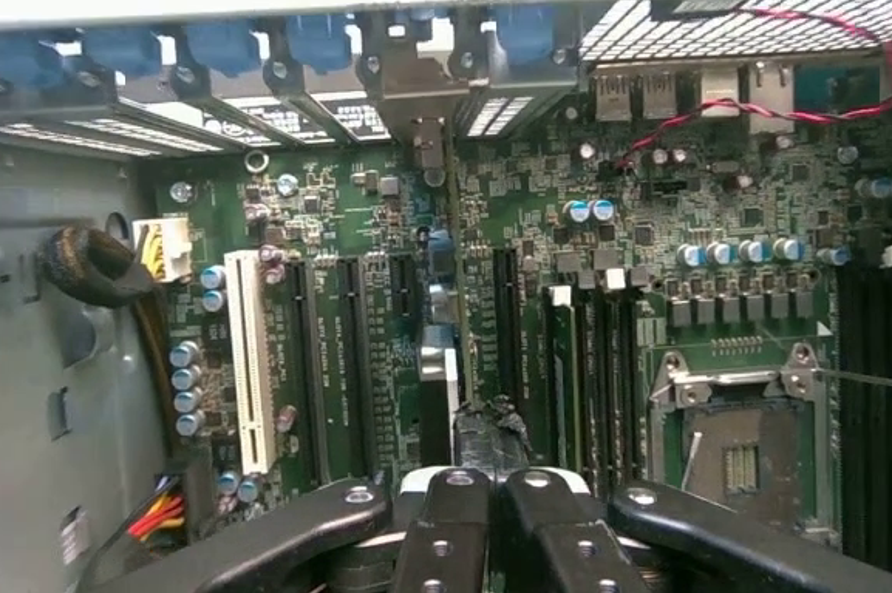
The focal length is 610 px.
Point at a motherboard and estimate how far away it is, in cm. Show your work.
Location: (629, 300)
Edge pixels: (170, 306), (836, 321)
Span in pixels = sqrt((836 - 170)^2 + (321 - 306)^2) = 666 px
Real span: about 27.4 cm
Depth = focal length * real span / span in pixels = 610 * 27.4 / 666 = 25.1 cm
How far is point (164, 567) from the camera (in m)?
0.080
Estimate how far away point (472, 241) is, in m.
0.245
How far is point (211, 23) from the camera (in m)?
0.116
